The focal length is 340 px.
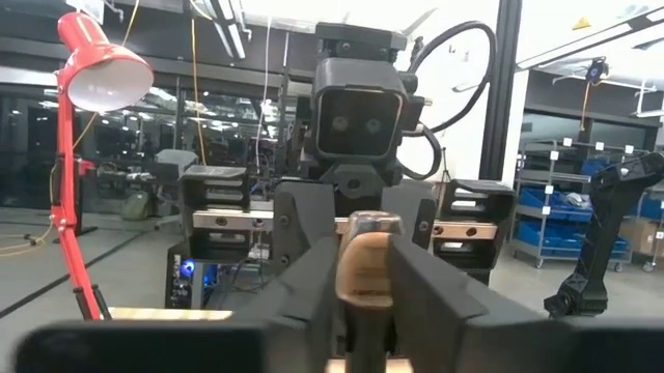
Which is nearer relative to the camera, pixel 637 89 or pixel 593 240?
pixel 593 240

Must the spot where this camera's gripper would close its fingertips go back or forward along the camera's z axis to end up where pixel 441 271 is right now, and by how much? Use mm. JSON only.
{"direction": "back", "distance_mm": 32}

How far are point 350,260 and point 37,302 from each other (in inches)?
127.50

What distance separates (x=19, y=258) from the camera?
123.50 inches

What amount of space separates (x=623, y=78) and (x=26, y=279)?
6.732 metres

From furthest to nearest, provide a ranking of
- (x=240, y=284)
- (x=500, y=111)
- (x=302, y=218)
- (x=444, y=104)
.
(x=444, y=104)
(x=240, y=284)
(x=500, y=111)
(x=302, y=218)

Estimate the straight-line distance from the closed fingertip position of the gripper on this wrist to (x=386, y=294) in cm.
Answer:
1.6

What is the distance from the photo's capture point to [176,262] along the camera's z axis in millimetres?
2305

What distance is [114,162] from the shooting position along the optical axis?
4.201 meters

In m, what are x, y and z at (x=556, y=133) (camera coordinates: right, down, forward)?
(2.986, -0.761, 4.468)

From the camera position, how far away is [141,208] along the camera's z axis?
4316 mm

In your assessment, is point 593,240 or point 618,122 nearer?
point 593,240

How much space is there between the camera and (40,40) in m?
3.984

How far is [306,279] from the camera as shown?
0.074 metres

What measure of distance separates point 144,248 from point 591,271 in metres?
4.137

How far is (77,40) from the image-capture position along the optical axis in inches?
19.05

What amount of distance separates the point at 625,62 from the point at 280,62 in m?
4.193

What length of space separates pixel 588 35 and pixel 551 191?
1.881 metres

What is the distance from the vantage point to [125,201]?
14.086ft

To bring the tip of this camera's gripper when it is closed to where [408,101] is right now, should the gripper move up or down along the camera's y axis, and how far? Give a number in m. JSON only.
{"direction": "up", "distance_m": 0.065}

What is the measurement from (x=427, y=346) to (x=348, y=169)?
0.401ft

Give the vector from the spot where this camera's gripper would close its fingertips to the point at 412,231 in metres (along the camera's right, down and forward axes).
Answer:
(0.028, 0.001, 0.054)

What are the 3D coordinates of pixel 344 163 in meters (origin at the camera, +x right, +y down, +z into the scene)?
(0.006, -0.015, 0.189)

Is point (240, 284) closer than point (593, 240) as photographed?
No

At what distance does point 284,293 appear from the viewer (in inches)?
2.64

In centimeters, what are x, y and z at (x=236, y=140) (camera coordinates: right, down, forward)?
(-127.4, -64.2, 435.8)

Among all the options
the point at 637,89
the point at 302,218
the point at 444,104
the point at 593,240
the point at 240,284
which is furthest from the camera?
the point at 637,89
